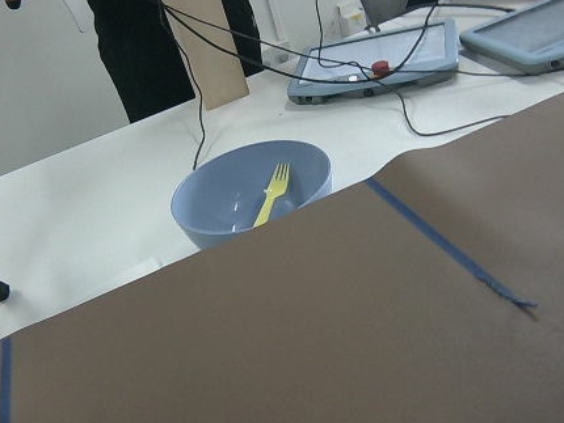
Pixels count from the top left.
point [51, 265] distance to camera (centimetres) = 87
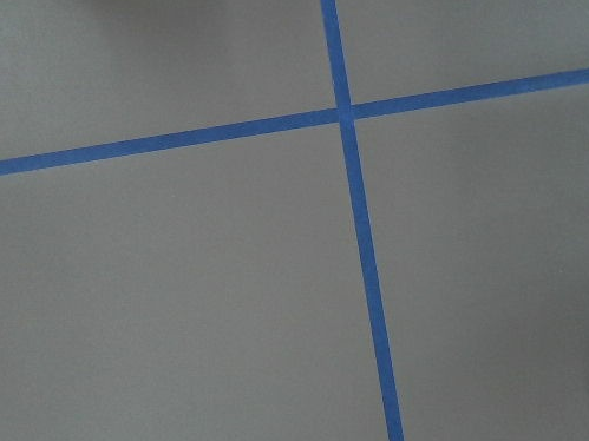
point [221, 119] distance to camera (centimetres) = 37
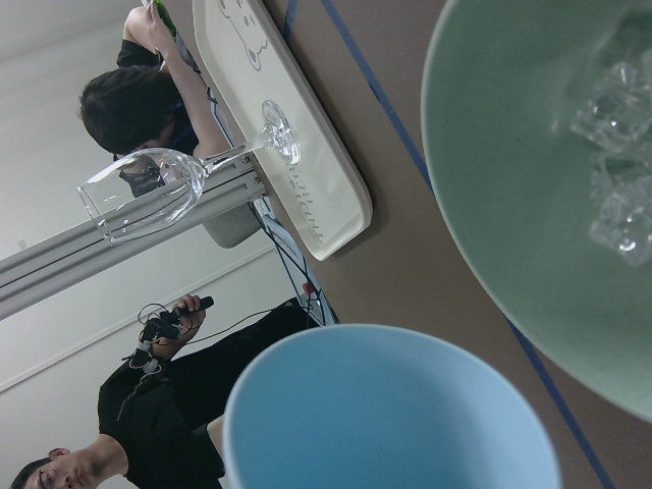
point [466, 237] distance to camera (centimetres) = 18
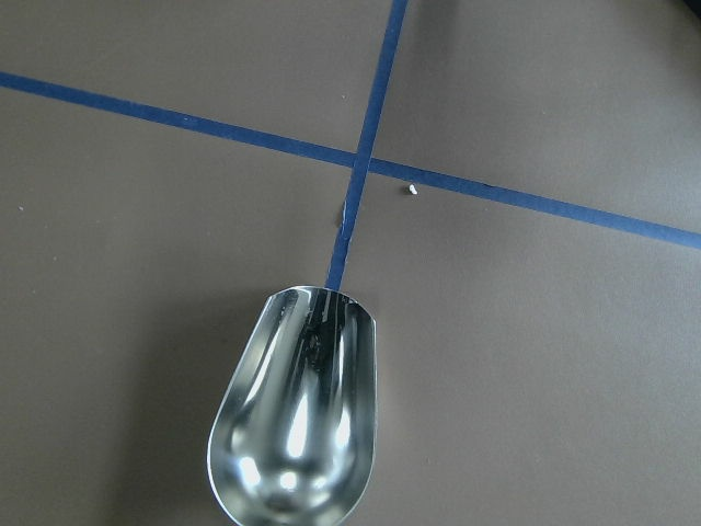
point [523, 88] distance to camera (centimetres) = 35
